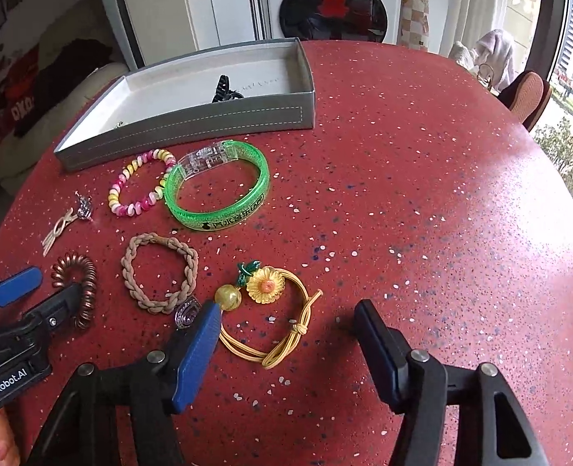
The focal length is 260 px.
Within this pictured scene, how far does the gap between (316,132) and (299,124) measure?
0.64 inches

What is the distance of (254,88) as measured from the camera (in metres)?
0.259

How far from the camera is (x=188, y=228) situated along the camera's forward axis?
0.529ft

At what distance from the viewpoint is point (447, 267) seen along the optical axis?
0.437ft

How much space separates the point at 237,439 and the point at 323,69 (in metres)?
0.385

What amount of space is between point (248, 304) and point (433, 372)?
9.6cm

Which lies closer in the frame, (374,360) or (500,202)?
(374,360)

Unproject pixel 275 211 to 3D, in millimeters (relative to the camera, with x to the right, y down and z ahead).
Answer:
(-7, -14, 164)

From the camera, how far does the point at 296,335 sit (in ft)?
0.391

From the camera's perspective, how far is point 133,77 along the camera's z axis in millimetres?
313

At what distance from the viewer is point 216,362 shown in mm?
115

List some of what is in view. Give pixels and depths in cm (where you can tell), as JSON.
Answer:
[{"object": "table", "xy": [439, 227], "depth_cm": 14.9}, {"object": "small purple pendant", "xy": [186, 312], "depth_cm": 12.5}, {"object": "braided band", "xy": [159, 277]}, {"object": "cream hair clip", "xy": [57, 229]}, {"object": "grey jewelry tray", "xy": [193, 126], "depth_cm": 20.0}, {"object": "copper spiral hair tie", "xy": [90, 280]}]

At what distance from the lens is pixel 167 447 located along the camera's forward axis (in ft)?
0.128

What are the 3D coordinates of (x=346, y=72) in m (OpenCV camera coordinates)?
(0.079, -0.214, 0.287)

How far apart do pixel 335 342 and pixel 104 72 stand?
124.4 centimetres

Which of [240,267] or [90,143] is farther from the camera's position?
[90,143]

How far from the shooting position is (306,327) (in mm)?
121
